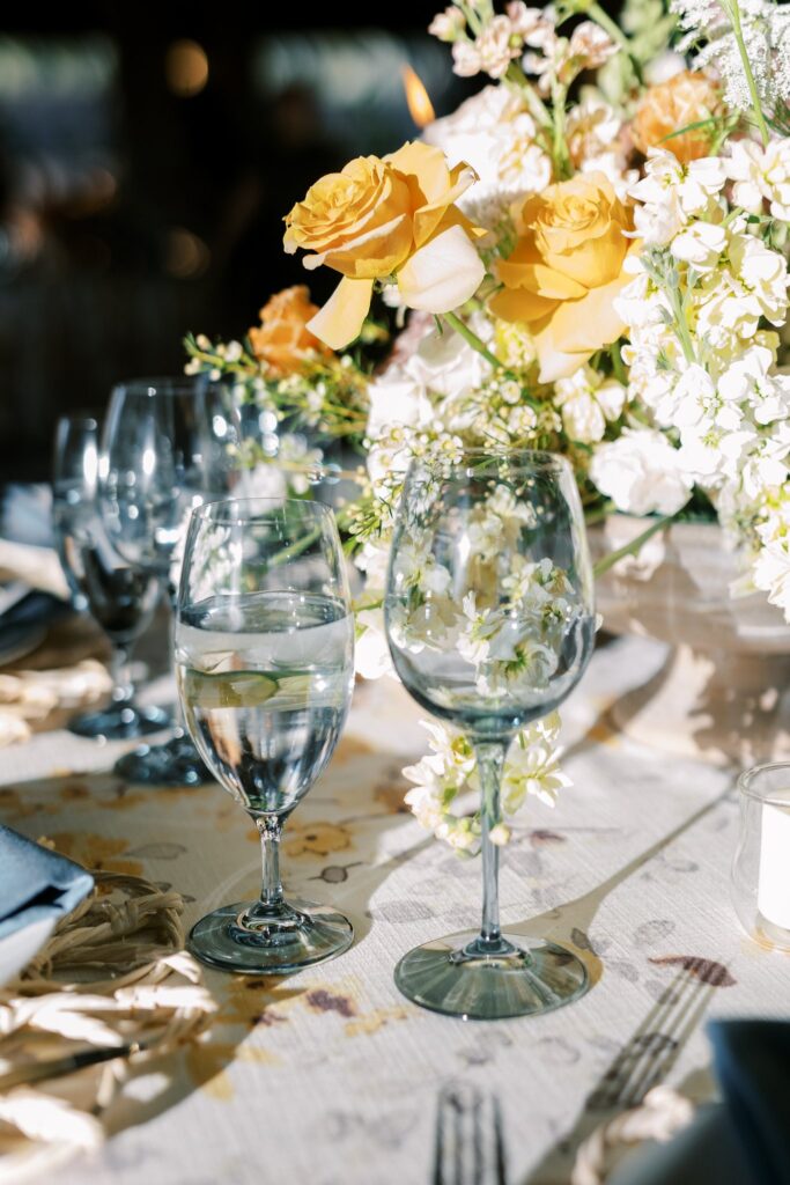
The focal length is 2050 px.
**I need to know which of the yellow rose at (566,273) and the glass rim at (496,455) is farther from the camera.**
the yellow rose

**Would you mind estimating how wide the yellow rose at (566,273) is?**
~5.7 centimeters

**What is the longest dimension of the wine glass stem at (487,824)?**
~7.9 centimeters

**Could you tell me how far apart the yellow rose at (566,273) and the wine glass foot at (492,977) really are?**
~31.4 centimeters

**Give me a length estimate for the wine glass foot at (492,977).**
~7.4 centimeters

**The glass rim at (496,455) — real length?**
~5.8 centimeters

